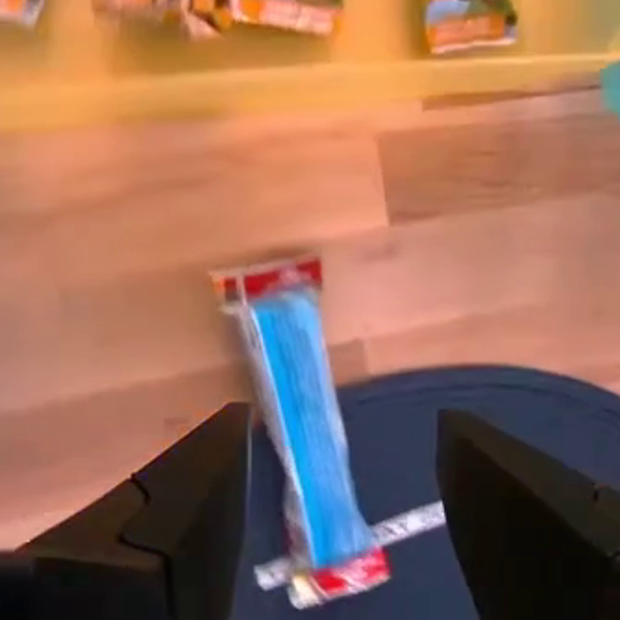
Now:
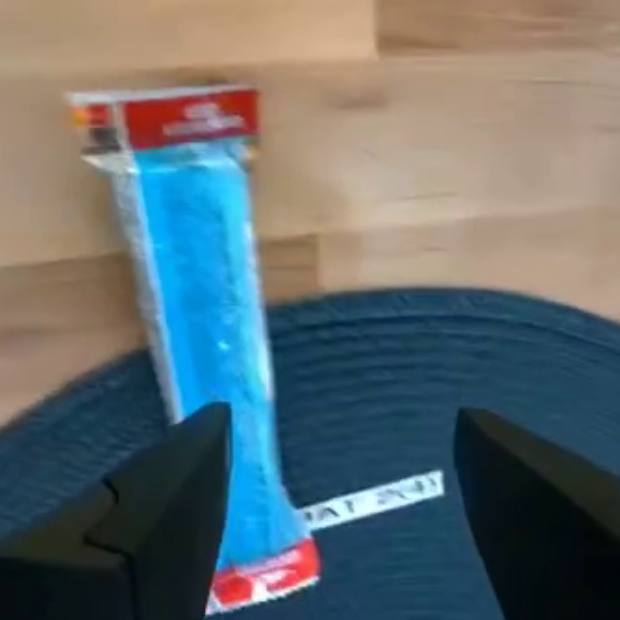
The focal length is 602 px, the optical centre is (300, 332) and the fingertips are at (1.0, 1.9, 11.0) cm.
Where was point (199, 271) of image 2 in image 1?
[293, 369]
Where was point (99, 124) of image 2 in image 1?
[228, 289]
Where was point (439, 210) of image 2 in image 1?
[438, 315]
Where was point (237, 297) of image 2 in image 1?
[319, 384]
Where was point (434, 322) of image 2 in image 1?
[444, 390]
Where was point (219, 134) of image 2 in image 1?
[298, 285]
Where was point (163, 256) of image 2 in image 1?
[272, 362]
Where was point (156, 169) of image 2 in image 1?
[263, 310]
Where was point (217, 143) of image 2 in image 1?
[298, 291]
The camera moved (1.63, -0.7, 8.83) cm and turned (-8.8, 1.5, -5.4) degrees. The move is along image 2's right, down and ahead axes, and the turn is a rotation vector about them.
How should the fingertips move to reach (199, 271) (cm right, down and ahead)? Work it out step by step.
In image 1: (293, 369)
Lens distortion: small
Corrected for the turn = (293, 369) rotated by (8.8, -1.5, 5.4) degrees = (278, 275)
Disparity in x = 278 - 199 = 79 px
Pixels from centre = 278 - 300 = -22 px
Depth = (focal length × move right - pixels from centre × move ahead) / disparity = (602 × 1.63 - (-22) × 8.83) / 79 = (981.26 - (-194.26)) / 79 = 1175.52 / 79 = 14.9 cm
Right of the camera = (x - centre x) × depth / focal length = (199 - 300) × 14.9 / 602 = -2.5 cm
Down from the camera = (y - centre y) × depth / focal length = (271 - 332) × 14.9 / 602 = -1.5 cm
From the fingertips = (right, down, depth) - fingertips = (-2.5, -1.5, 14.9) - (1.0, 1.9, 11.0) = (-3.5, -3.4, 3.9) cm
Between the fingers? no
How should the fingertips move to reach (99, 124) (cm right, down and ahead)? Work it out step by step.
In image 1: (228, 289)
Lens distortion: small
Corrected for the turn = (228, 289) rotated by (8.8, -1.5, 5.4) degrees = (219, 186)
Disparity in x = 219 - 99 = 120 px
Pixels from centre = 219 - 300 = -81 px
Depth = (focal length × move right - pixels from centre × move ahead) / disparity = (602 × 1.63 - (-81) × 8.83) / 120 = (981.26 - (-715.23)) / 120 = 1696.49 / 120 = 14.1 cm
Right of the camera = (x - centre x) × depth / focal length = (99 - 300) × 14.1 / 602 = -4.7 cm
Down from the camera = (y - centre y) × depth / focal length = (124 - 332) × 14.1 / 602 = -4.9 cm
From the fingertips = (right, down, depth) - fingertips = (-4.7, -4.9, 14.1) - (1.0, 1.9, 11.0) = (-5.7, -6.8, 3.1) cm
Between the fingers? no
